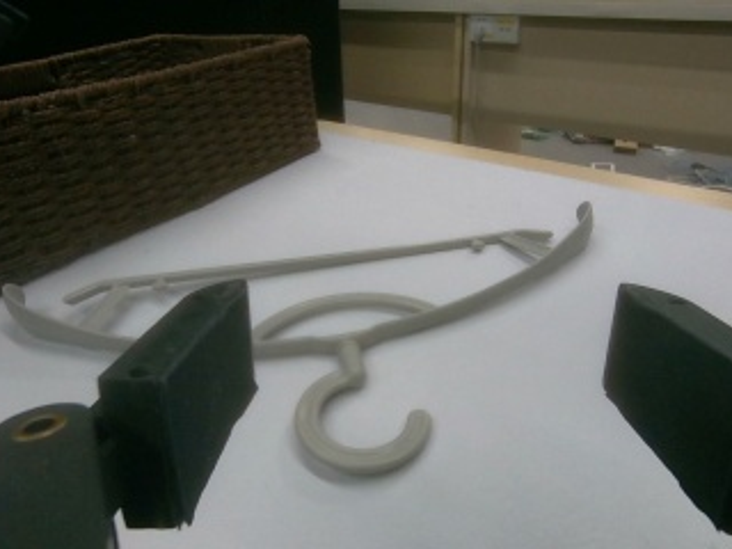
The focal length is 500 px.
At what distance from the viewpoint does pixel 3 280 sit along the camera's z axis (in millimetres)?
359

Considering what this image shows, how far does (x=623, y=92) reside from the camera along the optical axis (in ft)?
4.892

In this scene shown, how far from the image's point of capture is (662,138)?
151.8cm

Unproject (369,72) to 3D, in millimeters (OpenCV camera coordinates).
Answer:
(14, -749, 1836)

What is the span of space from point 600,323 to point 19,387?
332 mm

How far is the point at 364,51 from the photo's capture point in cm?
180.1

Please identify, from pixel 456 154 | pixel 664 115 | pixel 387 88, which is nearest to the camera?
pixel 456 154

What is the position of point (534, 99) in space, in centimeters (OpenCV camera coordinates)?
(56.0, -58.2, 163.0)

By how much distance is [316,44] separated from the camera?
122.0 centimetres

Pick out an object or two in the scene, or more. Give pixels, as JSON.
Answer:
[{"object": "hanger", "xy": [357, 344]}]

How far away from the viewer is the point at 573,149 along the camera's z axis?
1.764 metres

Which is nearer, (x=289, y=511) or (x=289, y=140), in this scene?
(x=289, y=511)

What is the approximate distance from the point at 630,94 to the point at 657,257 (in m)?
1.397

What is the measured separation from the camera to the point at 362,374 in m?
0.260

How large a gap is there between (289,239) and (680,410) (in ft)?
1.139

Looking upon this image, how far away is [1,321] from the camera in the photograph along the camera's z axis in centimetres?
33.1

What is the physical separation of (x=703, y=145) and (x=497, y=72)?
672 mm

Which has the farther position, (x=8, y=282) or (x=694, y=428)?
(x=8, y=282)
